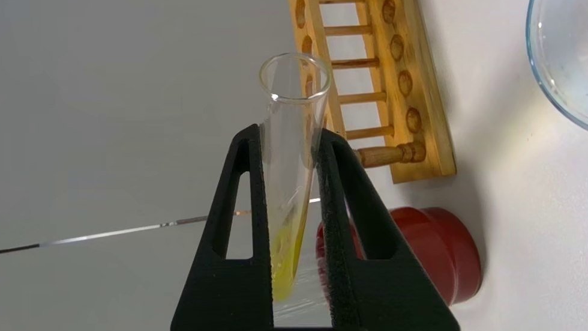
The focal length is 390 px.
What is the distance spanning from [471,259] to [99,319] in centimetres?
36.5

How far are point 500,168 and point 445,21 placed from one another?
10.5cm

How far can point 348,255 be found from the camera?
8.4cm

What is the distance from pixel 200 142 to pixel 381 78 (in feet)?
0.74

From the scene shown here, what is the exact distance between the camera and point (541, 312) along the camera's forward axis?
0.780ft

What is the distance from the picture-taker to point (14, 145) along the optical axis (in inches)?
15.58

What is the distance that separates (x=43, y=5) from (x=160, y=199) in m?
0.27

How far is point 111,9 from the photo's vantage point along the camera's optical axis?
441mm

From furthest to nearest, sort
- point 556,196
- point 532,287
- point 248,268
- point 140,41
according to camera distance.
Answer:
point 140,41 → point 532,287 → point 556,196 → point 248,268

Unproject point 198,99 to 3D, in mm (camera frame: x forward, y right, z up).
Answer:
(456, -116, 80)

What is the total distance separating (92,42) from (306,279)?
379 millimetres

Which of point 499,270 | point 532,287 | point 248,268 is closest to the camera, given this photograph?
point 248,268

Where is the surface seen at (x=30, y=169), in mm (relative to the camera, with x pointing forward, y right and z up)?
(398, -291, -4)

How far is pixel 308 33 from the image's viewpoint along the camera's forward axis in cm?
27.4

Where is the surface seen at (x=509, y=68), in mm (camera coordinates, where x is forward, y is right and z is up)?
(231, 122, 56)

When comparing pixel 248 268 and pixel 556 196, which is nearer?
pixel 248 268

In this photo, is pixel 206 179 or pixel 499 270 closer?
pixel 499 270

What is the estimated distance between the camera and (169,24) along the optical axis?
0.46 m

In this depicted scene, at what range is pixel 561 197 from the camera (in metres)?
0.21

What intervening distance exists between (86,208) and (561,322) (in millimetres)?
418

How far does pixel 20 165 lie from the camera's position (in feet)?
1.30

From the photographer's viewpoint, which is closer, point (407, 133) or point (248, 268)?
point (248, 268)

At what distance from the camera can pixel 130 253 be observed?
1.362 ft
